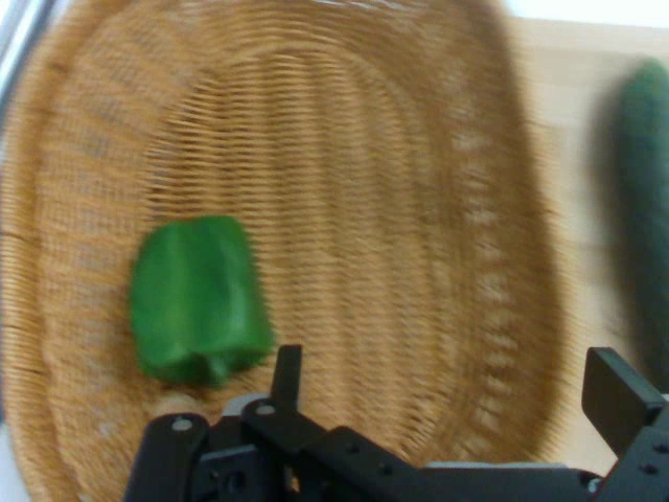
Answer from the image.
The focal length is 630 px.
From the lens, the point at (497,387) is about 31.9 cm away.
Seen from the camera, the point at (315,30) lies at a depth of 38.3 cm.
Relative to the camera, the point at (209,289) sits at a depth of 30.4 cm.
From the lens, the point at (64,323) is about 33.1 cm away.
The estimated distance from the point at (141,22) to the point at (315,30) is 10.0 cm.
The camera sees the point at (361,346) at a depth of 34.6 cm.
